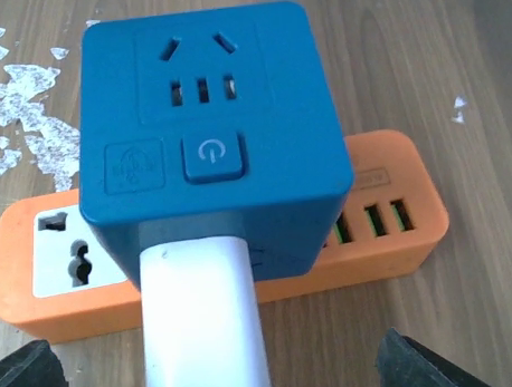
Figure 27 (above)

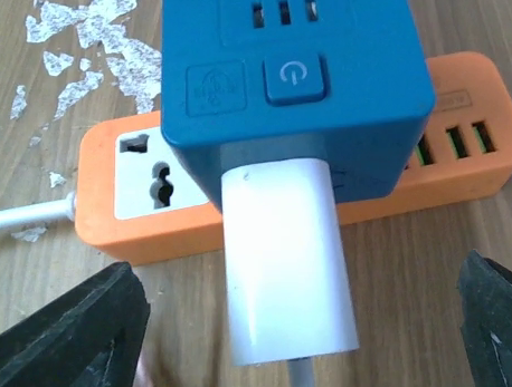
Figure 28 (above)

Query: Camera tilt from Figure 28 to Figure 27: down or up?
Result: up
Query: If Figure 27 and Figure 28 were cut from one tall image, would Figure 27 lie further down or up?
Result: up
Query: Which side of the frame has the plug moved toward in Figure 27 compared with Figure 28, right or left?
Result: left
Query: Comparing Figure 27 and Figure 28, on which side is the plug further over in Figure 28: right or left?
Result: right
